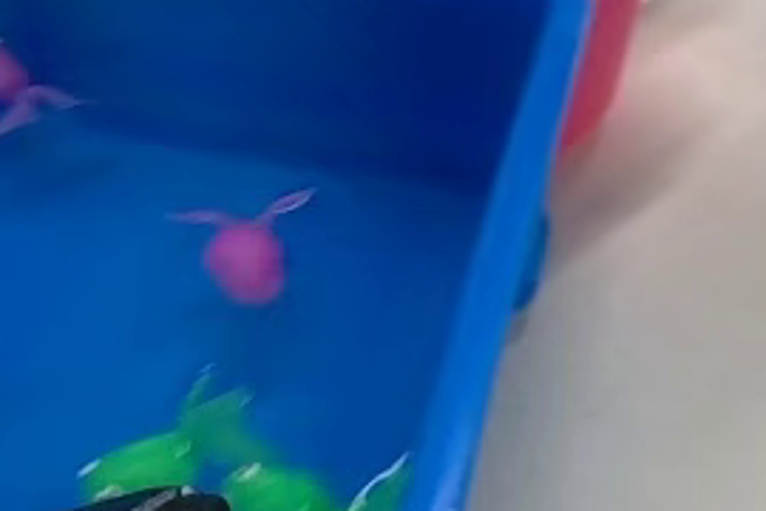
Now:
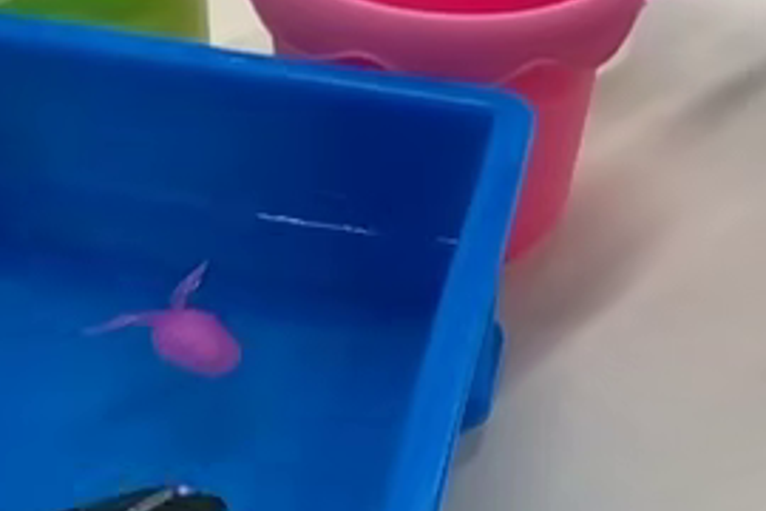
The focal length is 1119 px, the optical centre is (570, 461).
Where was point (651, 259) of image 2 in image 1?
[696, 160]
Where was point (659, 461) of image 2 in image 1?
[701, 350]
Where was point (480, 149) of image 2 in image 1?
[538, 30]
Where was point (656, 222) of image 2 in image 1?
[703, 125]
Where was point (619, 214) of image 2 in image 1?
[666, 115]
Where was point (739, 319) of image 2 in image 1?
out of view
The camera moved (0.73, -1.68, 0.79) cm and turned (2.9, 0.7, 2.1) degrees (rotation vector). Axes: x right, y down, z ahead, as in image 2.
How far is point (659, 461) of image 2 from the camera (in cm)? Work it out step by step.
In image 1: (701, 350)
Lens distortion: small
Corrected for the turn = (701, 350) rotated by (-2.9, -0.7, -2.1) degrees = (684, 403)
Disparity in y = 403 - 461 = -58 px
Pixels from centre = 403 - 461 = -58 px
Depth = (focal length × move down - pixels from centre × move ahead) / disparity = (1119 × (-1.68) - (-58) × 0.79) / (-58) = (-1879.92 - (-45.82)) / (-58) = -1834.1 / (-58) = 31.6 cm
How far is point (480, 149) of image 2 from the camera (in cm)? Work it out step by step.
In image 1: (538, 30)
Lens distortion: small
Corrected for the turn = (538, 30) rotated by (-2.9, -0.7, -2.1) degrees = (511, 95)
Disparity in y = 95 - 149 = -54 px
Pixels from centre = 95 - 461 = -366 px
Depth = (focal length × move down - pixels from centre × move ahead) / disparity = (1119 × (-1.68) - (-366) × 0.79) / (-54) = (-1879.92 - (-289.14)) / (-54) = -1590.78 / (-54) = 29.5 cm
